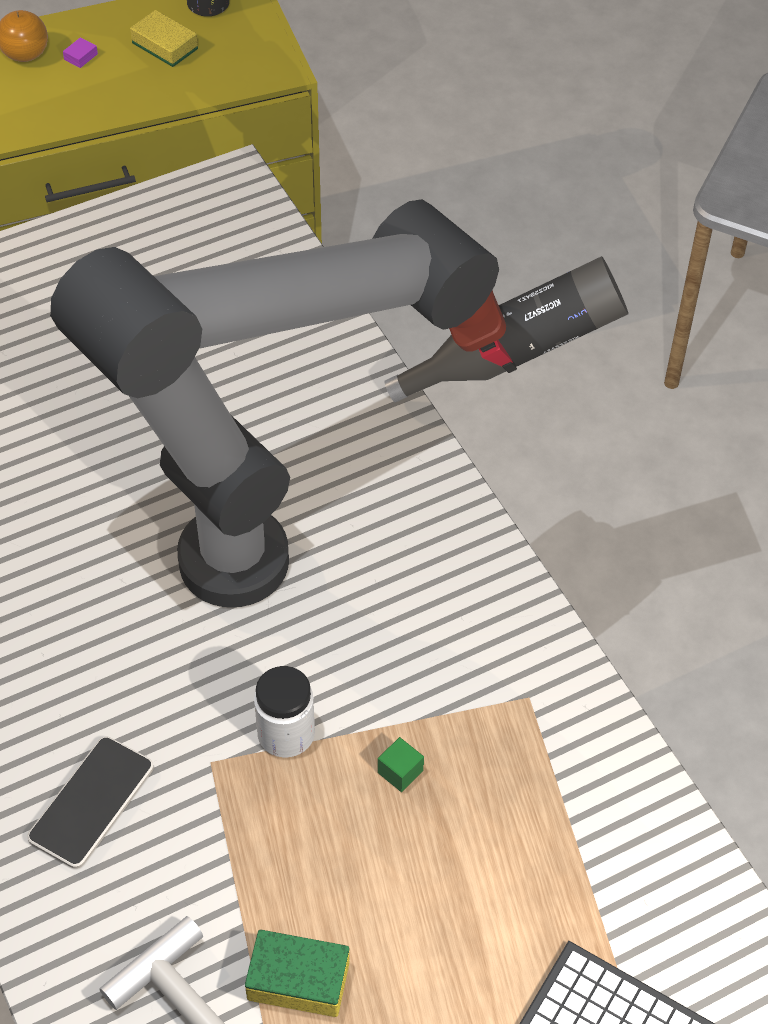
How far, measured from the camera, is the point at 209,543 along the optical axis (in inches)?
78.90

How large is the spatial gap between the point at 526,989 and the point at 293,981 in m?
0.23

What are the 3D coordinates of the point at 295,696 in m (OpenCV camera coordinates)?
(-0.092, 0.191, 1.871)

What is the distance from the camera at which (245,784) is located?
1.92m

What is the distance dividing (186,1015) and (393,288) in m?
0.75

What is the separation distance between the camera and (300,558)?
209.3 centimetres

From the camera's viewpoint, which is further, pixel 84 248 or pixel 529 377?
pixel 529 377

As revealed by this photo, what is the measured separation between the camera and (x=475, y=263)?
188.3cm

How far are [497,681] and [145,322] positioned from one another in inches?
24.78

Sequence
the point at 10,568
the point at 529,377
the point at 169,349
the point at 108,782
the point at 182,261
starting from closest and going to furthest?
the point at 169,349 → the point at 108,782 → the point at 10,568 → the point at 182,261 → the point at 529,377

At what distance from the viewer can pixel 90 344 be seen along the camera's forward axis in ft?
5.36

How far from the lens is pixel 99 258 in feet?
5.41

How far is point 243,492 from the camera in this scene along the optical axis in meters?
1.90

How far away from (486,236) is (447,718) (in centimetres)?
186.7

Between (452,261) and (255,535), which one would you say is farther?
(255,535)

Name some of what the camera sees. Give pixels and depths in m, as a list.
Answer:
- bottle (526, 328): 2.134 m
- sponge (297, 973): 1.756 m

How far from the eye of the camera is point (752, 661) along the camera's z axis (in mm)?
3073

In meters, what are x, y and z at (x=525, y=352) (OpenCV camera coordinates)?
(0.168, -0.190, 2.150)
